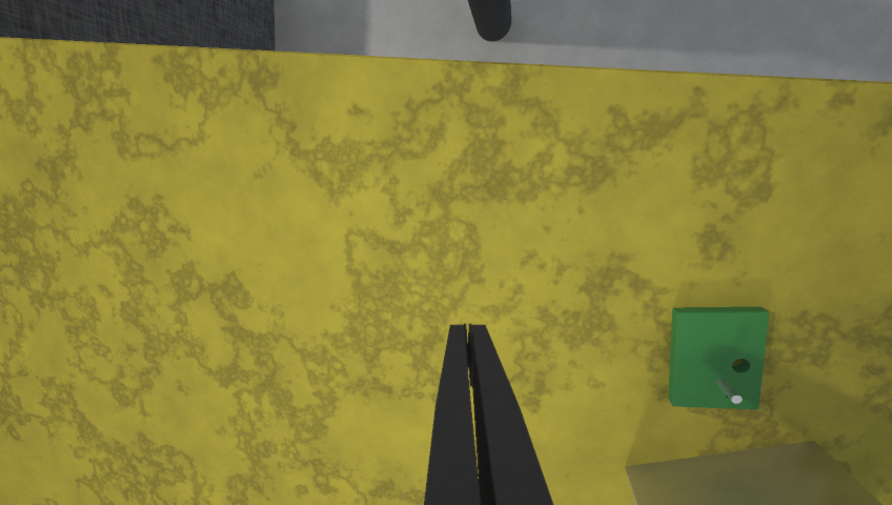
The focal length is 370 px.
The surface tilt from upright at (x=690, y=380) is 90 deg.
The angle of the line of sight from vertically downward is 17 deg.
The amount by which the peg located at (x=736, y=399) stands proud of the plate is 24 millimetres.
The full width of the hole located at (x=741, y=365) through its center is 13 millimetres.
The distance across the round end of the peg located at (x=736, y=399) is 7 millimetres.
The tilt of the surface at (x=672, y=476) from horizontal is 90 deg.
